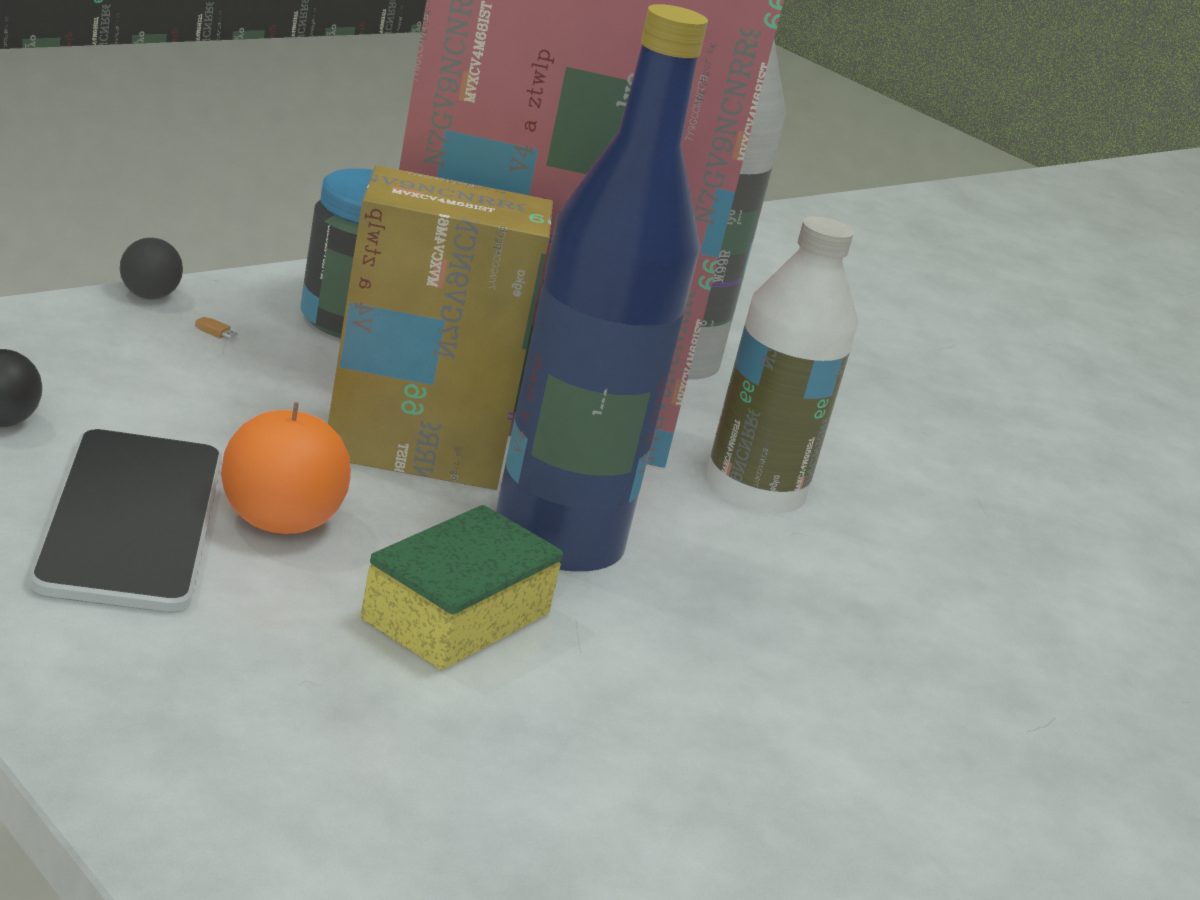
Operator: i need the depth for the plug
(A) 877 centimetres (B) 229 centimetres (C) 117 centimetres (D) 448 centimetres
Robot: C
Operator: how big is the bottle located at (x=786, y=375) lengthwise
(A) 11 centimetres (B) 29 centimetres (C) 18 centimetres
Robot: C
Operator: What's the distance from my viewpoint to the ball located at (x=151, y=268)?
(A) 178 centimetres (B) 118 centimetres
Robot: B
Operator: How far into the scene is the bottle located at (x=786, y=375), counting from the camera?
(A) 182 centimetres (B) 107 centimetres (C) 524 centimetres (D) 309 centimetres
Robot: B
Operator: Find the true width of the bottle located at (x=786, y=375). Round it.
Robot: 6 centimetres
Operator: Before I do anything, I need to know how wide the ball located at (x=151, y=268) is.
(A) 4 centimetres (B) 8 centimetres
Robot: A
